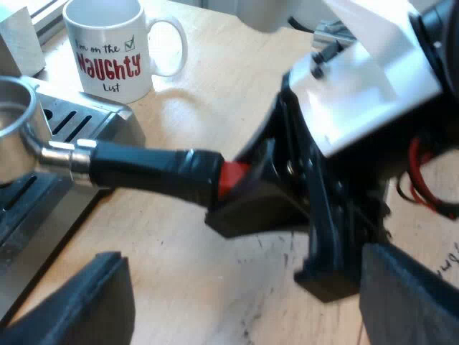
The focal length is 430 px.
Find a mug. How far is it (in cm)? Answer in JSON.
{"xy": [111, 50], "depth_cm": 44.0}
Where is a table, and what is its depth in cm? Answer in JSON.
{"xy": [215, 93], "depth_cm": 51.4}
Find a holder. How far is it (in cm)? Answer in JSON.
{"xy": [143, 169], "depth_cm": 23.1}
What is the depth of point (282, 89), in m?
0.19
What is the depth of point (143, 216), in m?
0.39
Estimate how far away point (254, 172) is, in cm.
20.1
